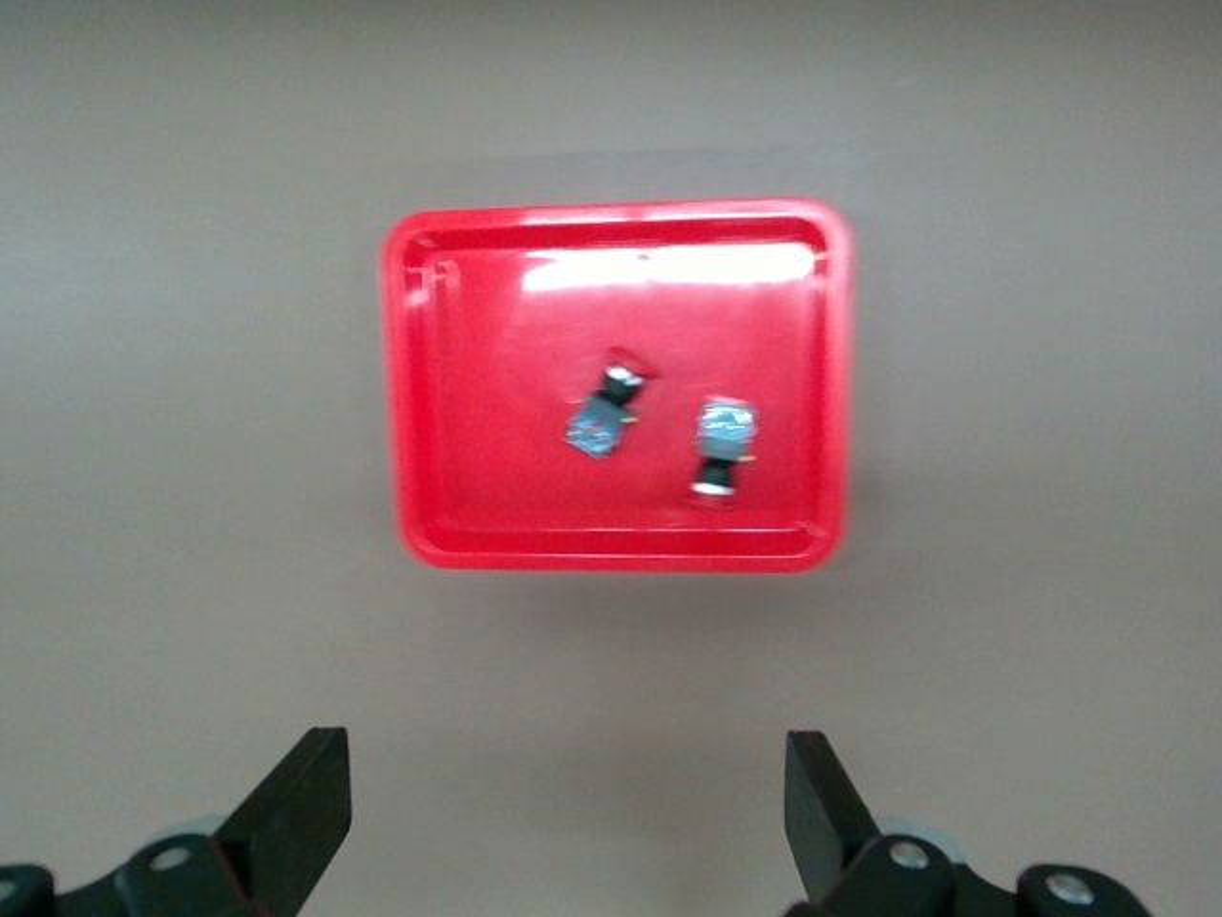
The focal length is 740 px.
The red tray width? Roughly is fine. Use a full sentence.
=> The red tray has a width of 33 centimetres.
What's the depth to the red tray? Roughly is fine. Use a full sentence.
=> In this image, the depth of the red tray is roughly 56 centimetres.
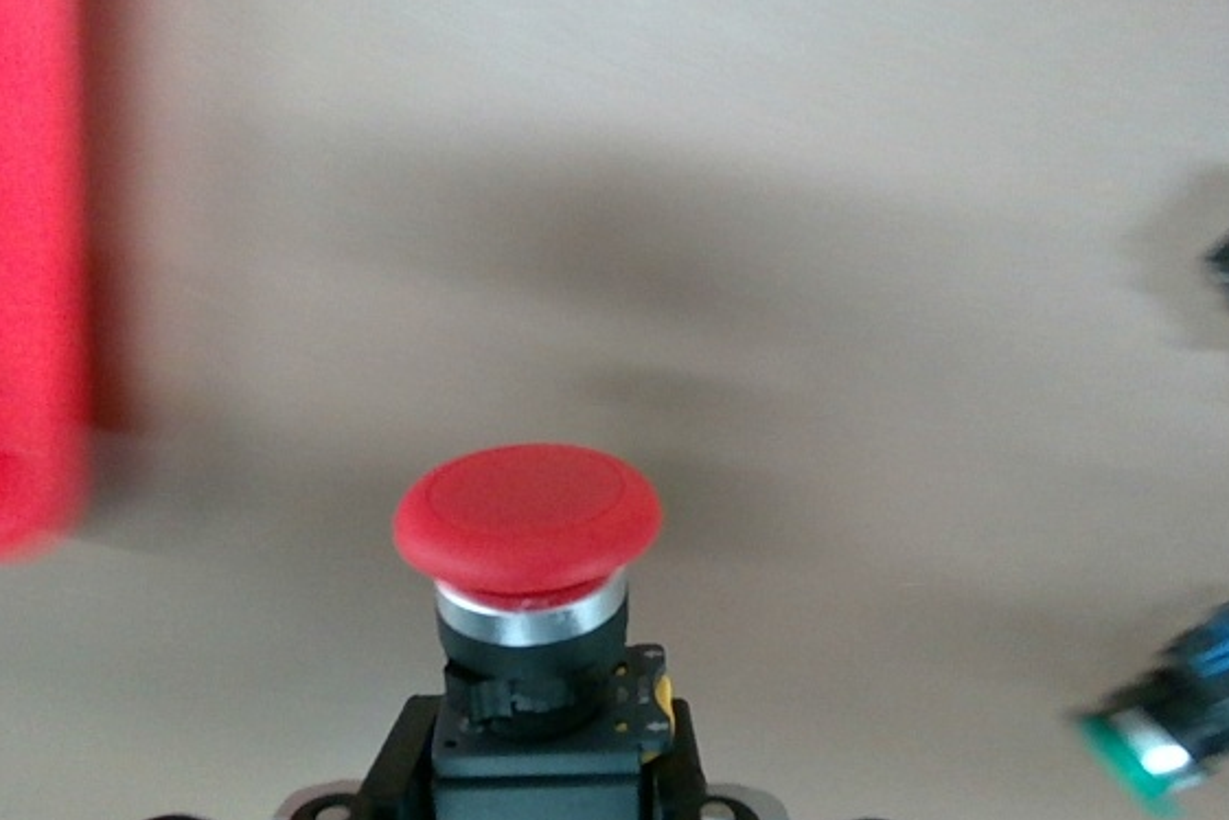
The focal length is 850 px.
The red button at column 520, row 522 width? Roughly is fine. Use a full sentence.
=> The red button at column 520, row 522 has a width of 4 centimetres.
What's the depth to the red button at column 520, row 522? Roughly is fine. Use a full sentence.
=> In this image, the depth of the red button at column 520, row 522 is roughly 12 centimetres.
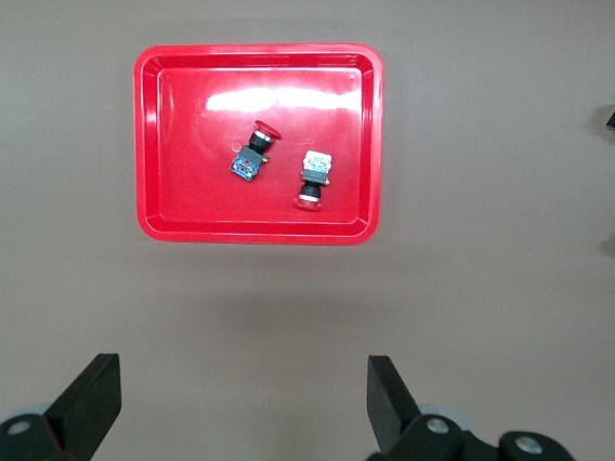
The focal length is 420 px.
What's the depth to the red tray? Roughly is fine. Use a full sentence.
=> In this image, the depth of the red tray is roughly 59 centimetres.
